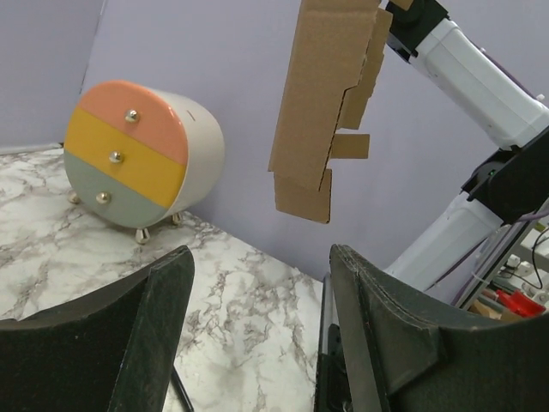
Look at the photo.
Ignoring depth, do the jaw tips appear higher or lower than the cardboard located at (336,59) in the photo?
The jaw tips are lower in the photo.
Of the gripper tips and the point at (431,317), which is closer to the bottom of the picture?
The point at (431,317) is nearer the bottom of the picture than the gripper tips.
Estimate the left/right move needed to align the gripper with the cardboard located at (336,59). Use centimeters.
Probably 2.8 cm to the right.
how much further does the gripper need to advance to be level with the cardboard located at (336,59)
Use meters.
0.034 m from the fingertips.
